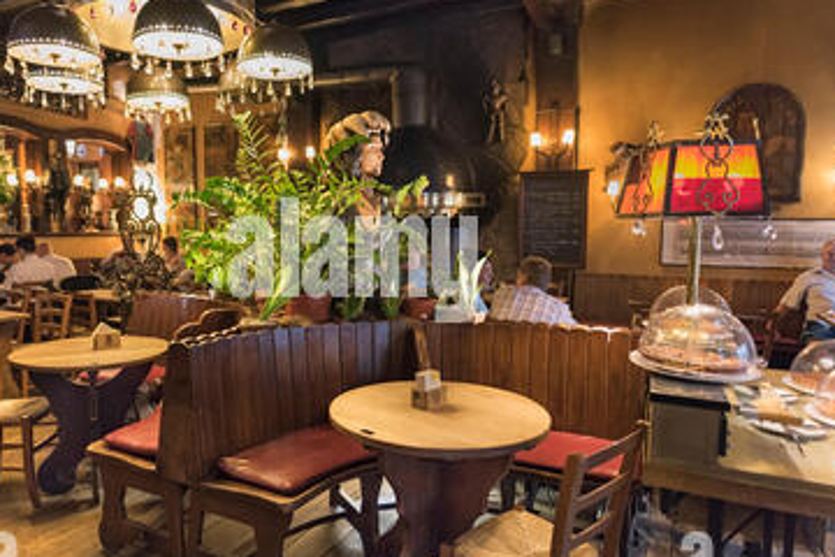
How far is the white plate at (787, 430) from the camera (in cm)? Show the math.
Opposite edges: (750, 426), (826, 432)
Physical size ≈ 24.9 cm
Size in the image = √((826 - 750)² + (432 - 426)²) = 76 px
Focal length ≈ 550 px
Depth = focal length × physical size / size in the image = 550 × 24.9 / 76 = 180.2 cm
